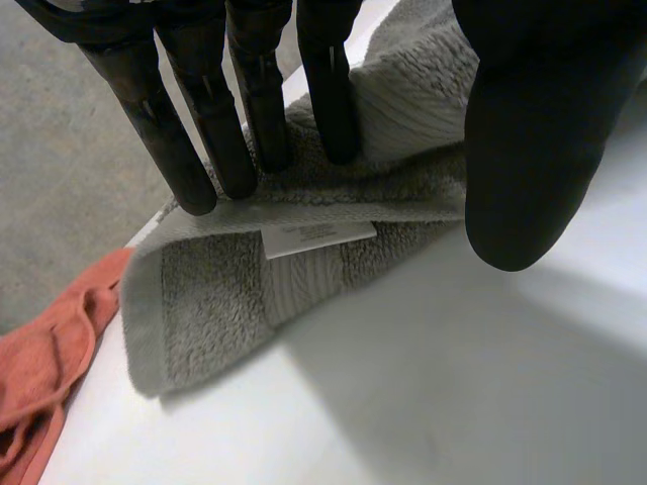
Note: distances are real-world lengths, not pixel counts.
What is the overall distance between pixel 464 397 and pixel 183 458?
0.133 meters

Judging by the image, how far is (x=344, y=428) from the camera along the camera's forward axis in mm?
136

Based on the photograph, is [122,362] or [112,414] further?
[122,362]

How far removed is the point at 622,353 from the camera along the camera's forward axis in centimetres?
9.9

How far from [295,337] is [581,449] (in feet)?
0.378

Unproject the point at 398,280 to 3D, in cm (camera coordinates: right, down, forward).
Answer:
(3.1, 1.4, 16.3)

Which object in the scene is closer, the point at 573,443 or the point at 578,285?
the point at 573,443

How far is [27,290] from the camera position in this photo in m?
0.553

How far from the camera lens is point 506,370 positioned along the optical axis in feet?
0.372

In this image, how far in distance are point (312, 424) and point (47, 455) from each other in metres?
0.224

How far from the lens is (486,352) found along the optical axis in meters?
0.121

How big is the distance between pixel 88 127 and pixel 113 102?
48 millimetres

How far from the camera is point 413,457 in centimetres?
11.3

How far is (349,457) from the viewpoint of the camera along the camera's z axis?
0.418ft

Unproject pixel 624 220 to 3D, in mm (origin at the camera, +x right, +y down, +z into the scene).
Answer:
(91, -8, 120)

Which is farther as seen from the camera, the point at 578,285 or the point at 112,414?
the point at 112,414

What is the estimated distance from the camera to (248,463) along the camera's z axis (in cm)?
15.4
